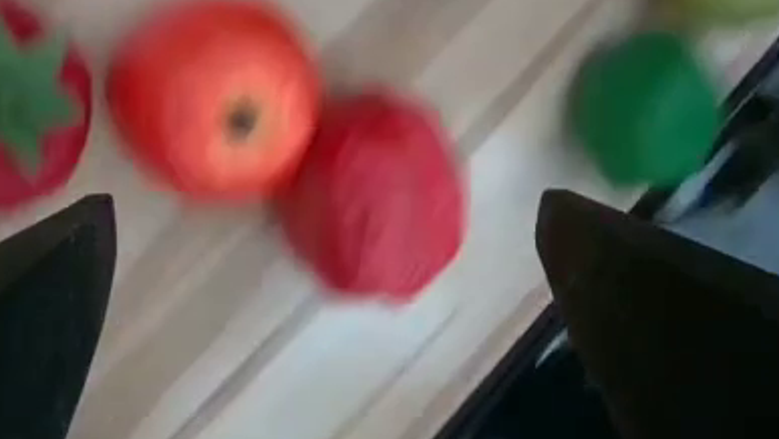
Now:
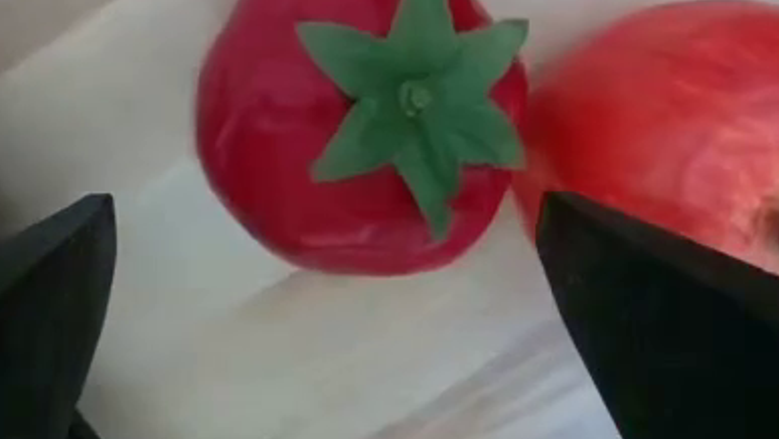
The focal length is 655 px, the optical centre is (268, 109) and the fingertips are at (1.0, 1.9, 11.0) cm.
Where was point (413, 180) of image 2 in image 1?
[11, 146]
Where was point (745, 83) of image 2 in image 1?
[206, 50]
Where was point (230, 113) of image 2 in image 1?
out of view
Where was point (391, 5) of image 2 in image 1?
out of view
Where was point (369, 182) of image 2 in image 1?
out of view
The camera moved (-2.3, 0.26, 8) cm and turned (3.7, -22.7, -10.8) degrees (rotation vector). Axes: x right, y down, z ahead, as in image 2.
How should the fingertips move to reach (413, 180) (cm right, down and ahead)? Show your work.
In image 1: (11, 146)
Lens distortion: small
With the camera's turn undone = (11, 146) rotated by (-3.7, 22.7, 10.8) degrees = (275, 163)
Parallax in x = 275 − 413 = -138 px
Pixels from centre = 275 − 268 = 7 px
Depth = (focal length × move right − pixels from centre × move ahead) ÷ parallax = (655 × (-2.3) − 7 × 8) ÷ (-138) = (-1506.5 − 56) ÷ (-138) = -1562.5 ÷ (-138) = 11.3 cm
Right of the camera = (x − centre x) × depth ÷ focal length = (413 − 268) × 11.3 ÷ 655 = 2.5 cm
Down from the camera = (y − centre y) × depth ÷ focal length = (180 − 109) × 11.3 ÷ 655 = 1.2 cm
From the fingertips = (right, down, depth) − fingertips = (2.5, 1.2, 11.3) − (1.0, 1.9, 11.0) = (1.5, -0.7, 0.3) cm
Would closing now pinch that exact spot? maybe
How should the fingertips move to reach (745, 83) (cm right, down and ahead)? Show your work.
In image 1: (206, 50)
Lens distortion: small
With the camera's turn undone = (206, 50) rotated by (-3.7, 22.7, 10.8) degrees = (479, 105)
Parallax in x = 479 − 745 = -266 px
Pixels from centre = 479 − 268 = 211 px
Depth = (focal length × move right − pixels from centre × move ahead) ÷ parallax = (655 × (-2.3) − 211 × 8) ÷ (-266) = (-1506.5 − 1688) ÷ (-266) = -3194.5 ÷ (-266) = 12.0 cm
Right of the camera ≈ 8.9 cm
Down from the camera ≈ -0.5 cm
From the fingertips = (right, down, depth) − fingertips = (8.9, -0.5, 12.0) − (1.0, 1.9, 11.0) = (7.9, -2.4, 1.0) cm
Would closing now pinch that exact spot? no
